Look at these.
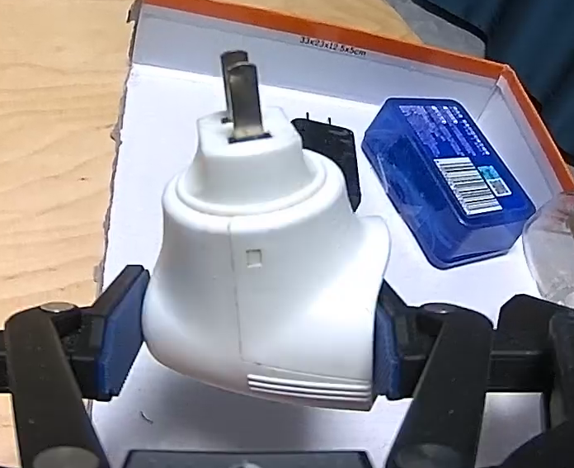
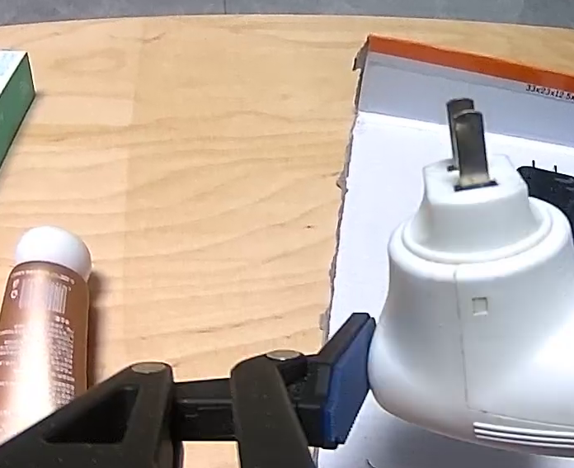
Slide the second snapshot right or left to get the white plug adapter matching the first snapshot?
Left
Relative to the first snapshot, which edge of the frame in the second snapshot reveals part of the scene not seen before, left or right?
Left
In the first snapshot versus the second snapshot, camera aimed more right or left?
Right
